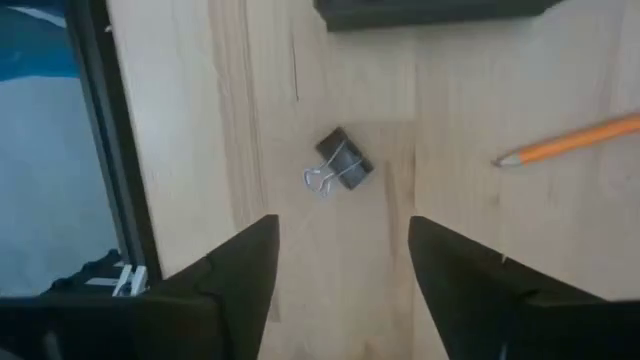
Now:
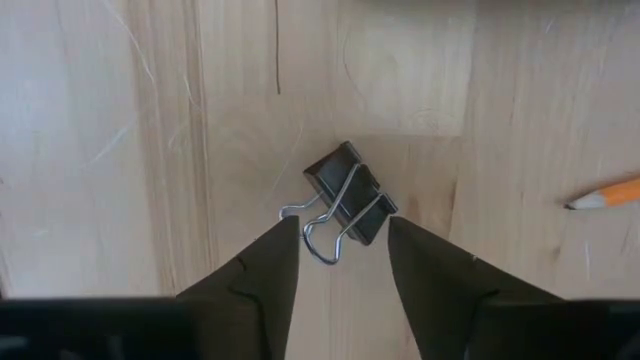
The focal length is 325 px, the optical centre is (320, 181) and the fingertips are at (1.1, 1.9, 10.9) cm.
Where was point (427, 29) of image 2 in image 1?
[384, 52]
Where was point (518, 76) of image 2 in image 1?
[448, 77]
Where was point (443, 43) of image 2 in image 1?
[395, 59]
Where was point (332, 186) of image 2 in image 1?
[331, 153]
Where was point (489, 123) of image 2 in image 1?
[432, 110]
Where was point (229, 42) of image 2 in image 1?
[268, 72]
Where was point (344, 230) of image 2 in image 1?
[333, 178]
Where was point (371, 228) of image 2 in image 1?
[354, 181]
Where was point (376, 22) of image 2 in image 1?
[353, 50]
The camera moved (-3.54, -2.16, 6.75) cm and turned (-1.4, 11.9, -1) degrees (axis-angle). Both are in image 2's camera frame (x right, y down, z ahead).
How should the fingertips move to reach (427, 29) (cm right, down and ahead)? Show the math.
Same point in image 1: (384, 52)
Lens distortion: small
Without the rotation = (384, 52) rotated by (1.4, -11.9, 1) degrees = (318, 46)
Parallax in x = 318 - 427 = -109 px
Pixels from centre = 318 - 320 = -2 px
Depth = (focal length * move right - pixels from centre * move ahead) / parallax = (325 * (-3.54) - (-2) * 6.75) / (-109) = (-1150.5 - (-13.5)) / (-109) = -1137 / (-109) = 10.4 cm
Right of the camera = (x - centre x) * depth / focal length = (427 - 320) * 10.4 / 325 = 3.4 cm
Down from the camera = (y - centre y) * depth / focal length = (29 - 181) * 10.4 / 325 = -4.9 cm
Offset = (right, down, depth) - fingertips = (3.4, -4.9, 10.4) - (1.1, 1.9, 10.9) = (2.3, -6.8, -0.5) cm
Between the fingers? no
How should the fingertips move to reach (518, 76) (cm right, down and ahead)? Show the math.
Same point in image 1: (448, 77)
Lens distortion: small
Without the rotation = (448, 77) rotated by (1.4, -11.9, 1) degrees = (377, 76)
Parallax in x = 377 - 518 = -141 px
Pixels from centre = 377 - 320 = 57 px
Depth = (focal length * move right - pixels from centre * move ahead) / parallax = (325 * (-3.54) - 57 * 6.75) / (-141) = (-1150.5 - 384.75) / (-141) = -1535.25 / (-141) = 10.9 cm
Right of the camera = (x - centre x) * depth / focal length = (518 - 320) * 10.9 / 325 = 6.6 cm
Down from the camera = (y - centre y) * depth / focal length = (76 - 181) * 10.9 / 325 = -3.5 cm
Offset = (right, down, depth) - fingertips = (6.6, -3.5, 10.9) - (1.1, 1.9, 10.9) = (5.5, -5.4, 0.0) cm
Between the fingers? no
